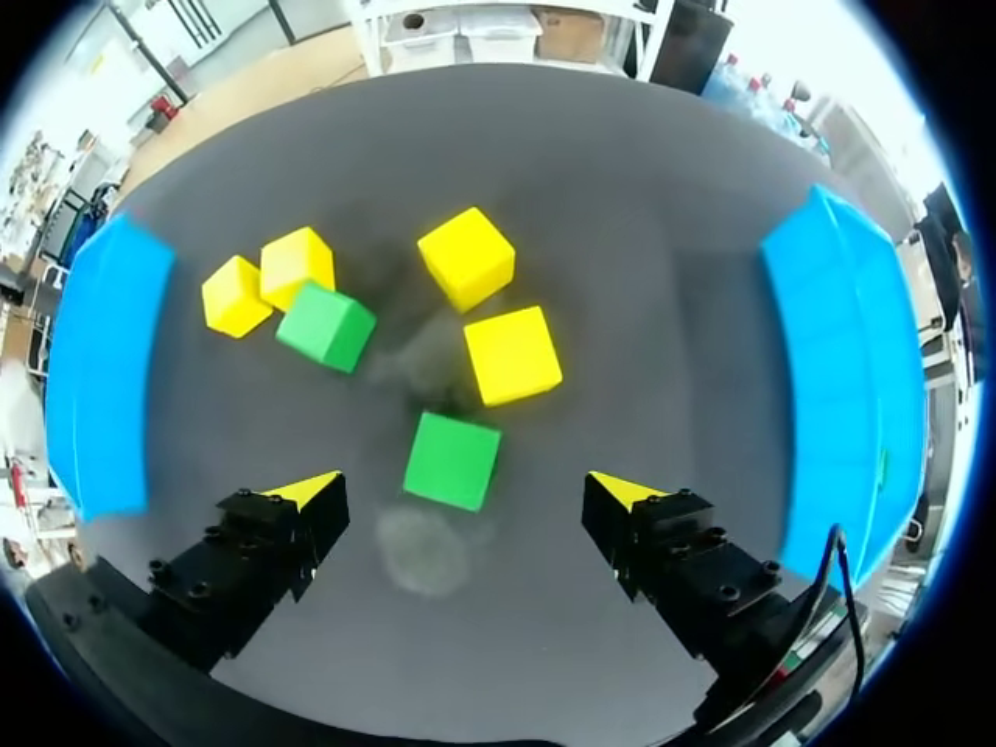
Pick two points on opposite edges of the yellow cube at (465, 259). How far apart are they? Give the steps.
True span ≈ 3.2 cm
Endpoints: (436, 279), (502, 235)
Span in pixels = √((502 − 436)² + (279 − 235)²) = 79 px
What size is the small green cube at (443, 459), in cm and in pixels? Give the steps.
True span ≈ 2.8 cm
Endpoints: (413, 451), (491, 472)
Span in pixels = √((491 − 413)² + (472 − 451)²) = 81 px
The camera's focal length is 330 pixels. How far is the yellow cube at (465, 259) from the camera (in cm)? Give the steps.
Distance = focal length × true span / span in pixels = 330 × 3.2 / 79 = 13.4 cm
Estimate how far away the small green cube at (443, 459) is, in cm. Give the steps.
Distance = focal length × true span / span in pixels = 330 × 2.8 / 81 = 11.4 cm
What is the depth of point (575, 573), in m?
0.12
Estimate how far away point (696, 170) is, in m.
0.16
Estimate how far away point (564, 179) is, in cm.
15.9
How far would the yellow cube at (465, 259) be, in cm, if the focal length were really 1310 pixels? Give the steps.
Distance = focal length × true span / span in pixels = 1310 × 3.2 / 79 = 53.1 cm
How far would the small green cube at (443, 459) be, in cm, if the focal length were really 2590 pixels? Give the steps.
Distance = focal length × true span / span in pixels = 2590 × 2.8 / 81 = 89.5 cm
